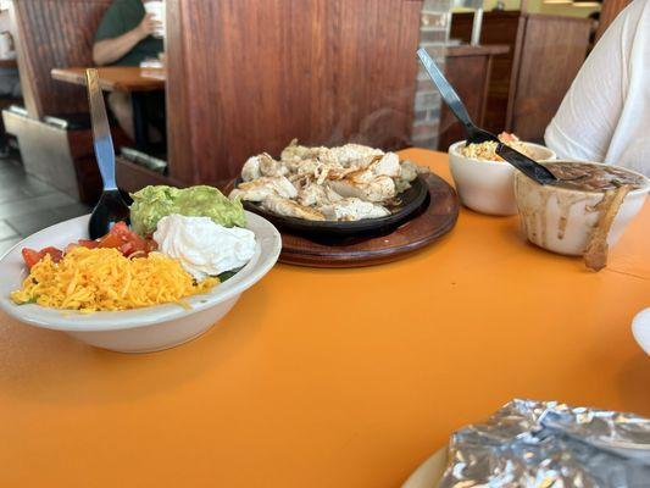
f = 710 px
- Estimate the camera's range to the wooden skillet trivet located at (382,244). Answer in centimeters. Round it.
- 76 centimeters.
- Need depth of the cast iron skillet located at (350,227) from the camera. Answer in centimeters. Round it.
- 74 centimeters.
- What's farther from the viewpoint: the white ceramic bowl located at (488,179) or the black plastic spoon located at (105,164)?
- The white ceramic bowl.
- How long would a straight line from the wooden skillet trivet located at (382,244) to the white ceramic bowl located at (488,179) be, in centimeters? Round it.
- 18 centimeters.
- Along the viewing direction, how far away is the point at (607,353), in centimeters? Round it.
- 63 centimeters.
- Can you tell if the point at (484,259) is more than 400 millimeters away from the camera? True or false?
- True.
